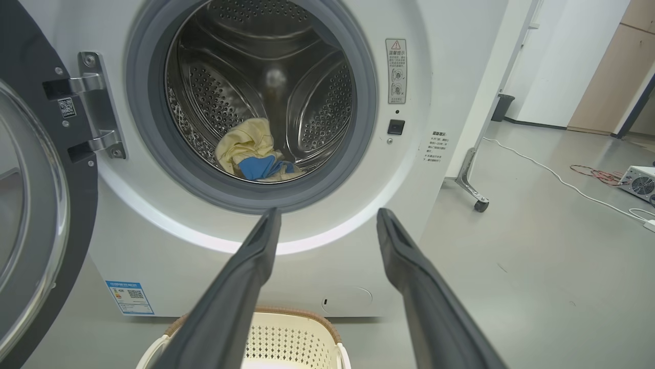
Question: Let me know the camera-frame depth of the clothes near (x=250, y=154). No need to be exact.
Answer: 48 cm

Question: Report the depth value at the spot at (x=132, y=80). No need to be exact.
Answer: 29 cm

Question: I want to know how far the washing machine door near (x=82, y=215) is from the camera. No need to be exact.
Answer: 28 cm

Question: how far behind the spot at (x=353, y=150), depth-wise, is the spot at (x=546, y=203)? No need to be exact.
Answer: 88 cm

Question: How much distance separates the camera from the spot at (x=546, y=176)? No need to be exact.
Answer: 159 cm

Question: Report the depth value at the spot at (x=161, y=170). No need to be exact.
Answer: 36 cm

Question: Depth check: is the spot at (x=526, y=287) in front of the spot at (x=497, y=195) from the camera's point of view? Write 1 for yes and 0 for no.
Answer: 1

